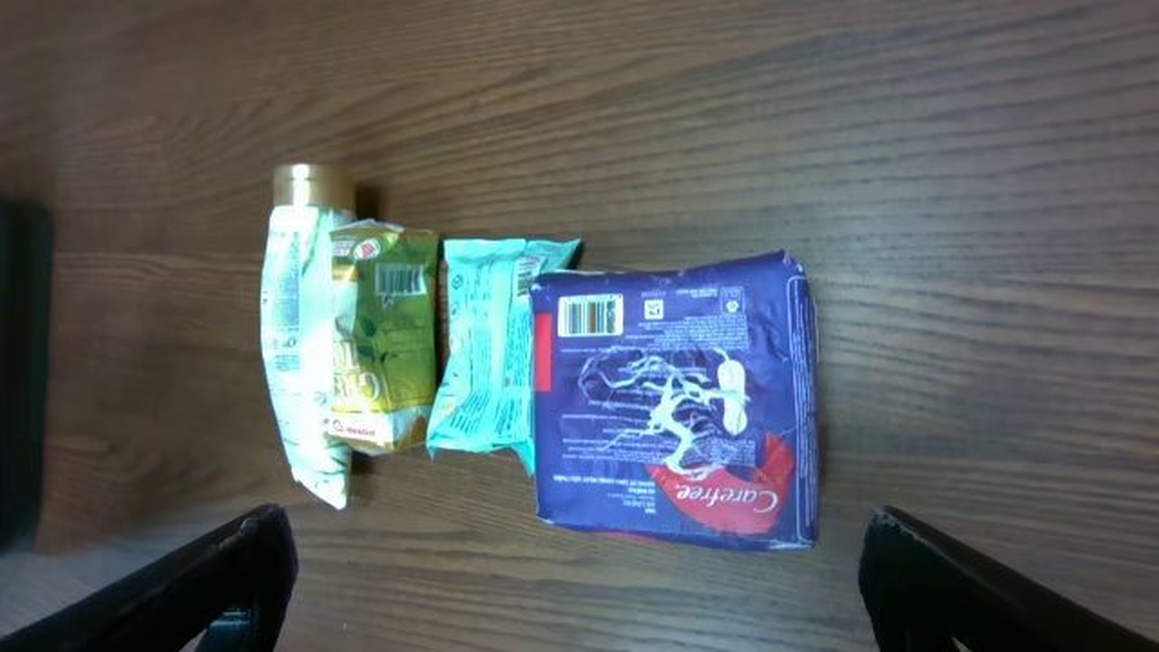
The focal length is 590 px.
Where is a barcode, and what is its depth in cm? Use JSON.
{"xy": [589, 314], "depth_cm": 27.5}
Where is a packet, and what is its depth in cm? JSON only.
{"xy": [480, 419], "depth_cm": 32.3}
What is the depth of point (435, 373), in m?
0.37
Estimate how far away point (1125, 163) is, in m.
0.25
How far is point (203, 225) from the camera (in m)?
0.47
